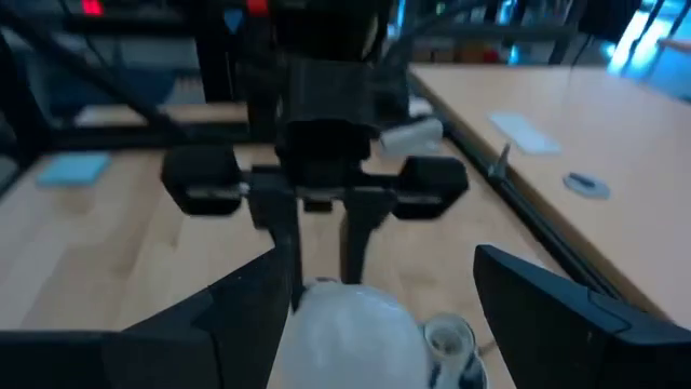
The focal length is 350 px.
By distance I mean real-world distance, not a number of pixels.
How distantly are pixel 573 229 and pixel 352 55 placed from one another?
449mm

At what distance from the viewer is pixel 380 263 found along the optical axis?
428mm

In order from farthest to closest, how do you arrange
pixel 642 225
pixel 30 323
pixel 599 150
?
pixel 599 150, pixel 642 225, pixel 30 323

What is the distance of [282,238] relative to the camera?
0.708 ft

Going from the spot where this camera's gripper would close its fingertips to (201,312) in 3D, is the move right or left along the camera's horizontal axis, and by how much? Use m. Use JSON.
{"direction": "left", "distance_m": 0.038}

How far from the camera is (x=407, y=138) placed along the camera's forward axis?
2.056ft

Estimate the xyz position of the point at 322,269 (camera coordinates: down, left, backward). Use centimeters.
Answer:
(8.8, 3.2, -41.5)

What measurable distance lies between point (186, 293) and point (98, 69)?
0.383 m

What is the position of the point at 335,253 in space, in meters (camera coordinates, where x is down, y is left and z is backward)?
(0.072, 0.017, -0.437)

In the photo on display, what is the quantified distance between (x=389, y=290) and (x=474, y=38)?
7.383 feet

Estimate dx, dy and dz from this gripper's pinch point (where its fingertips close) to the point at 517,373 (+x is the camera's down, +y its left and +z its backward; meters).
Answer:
(0.024, -0.030, 0.026)

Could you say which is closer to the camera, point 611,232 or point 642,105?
point 611,232

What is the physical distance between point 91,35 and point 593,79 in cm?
141.7

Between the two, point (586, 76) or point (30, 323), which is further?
point (586, 76)

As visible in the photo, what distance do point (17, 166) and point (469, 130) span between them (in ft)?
2.617

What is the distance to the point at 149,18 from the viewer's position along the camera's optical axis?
2.761 ft

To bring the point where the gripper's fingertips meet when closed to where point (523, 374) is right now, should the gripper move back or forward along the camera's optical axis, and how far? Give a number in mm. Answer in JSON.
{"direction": "back", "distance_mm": 28}

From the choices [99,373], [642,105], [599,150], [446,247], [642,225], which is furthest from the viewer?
[642,105]

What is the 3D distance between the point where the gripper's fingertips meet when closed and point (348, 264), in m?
0.105

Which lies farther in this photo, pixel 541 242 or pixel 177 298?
pixel 541 242

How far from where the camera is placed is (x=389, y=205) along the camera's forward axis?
0.732 ft

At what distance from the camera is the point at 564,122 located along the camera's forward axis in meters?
0.804

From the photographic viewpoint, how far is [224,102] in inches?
39.13

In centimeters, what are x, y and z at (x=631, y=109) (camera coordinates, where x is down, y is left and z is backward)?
(-22.3, -73.3, -90.2)

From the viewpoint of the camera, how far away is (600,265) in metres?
0.455

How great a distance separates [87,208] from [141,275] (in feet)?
0.538

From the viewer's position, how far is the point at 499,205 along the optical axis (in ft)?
1.759
